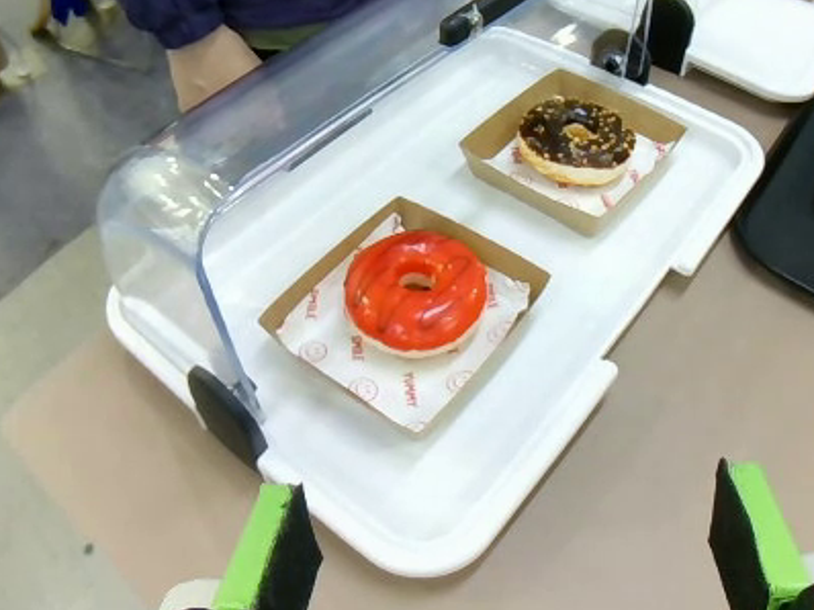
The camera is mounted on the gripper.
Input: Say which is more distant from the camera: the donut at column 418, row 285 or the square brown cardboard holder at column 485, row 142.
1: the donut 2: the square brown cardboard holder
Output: 2: the square brown cardboard holder
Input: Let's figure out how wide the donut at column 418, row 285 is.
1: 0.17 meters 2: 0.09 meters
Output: 2: 0.09 meters
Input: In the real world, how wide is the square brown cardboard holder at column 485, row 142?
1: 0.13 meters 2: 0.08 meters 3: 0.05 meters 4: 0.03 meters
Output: 1: 0.13 meters
